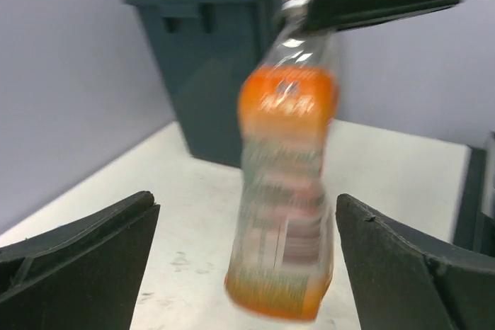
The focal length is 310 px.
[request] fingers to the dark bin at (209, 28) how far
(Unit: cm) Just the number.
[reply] 39.3
